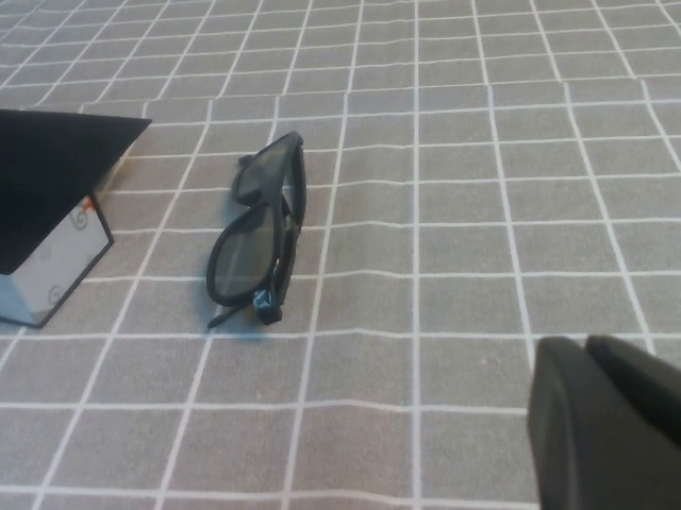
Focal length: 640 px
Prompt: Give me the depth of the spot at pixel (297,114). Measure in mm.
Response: Approx. 453 mm.

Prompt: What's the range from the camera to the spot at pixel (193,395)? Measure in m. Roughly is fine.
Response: Approx. 0.28 m.

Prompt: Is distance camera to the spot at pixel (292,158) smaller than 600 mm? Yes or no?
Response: Yes.

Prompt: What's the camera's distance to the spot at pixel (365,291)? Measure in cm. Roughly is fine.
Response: Approx. 32 cm.

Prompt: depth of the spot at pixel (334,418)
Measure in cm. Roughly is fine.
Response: Approx. 26 cm.

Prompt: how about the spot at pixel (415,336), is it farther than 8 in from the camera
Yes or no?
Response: Yes.

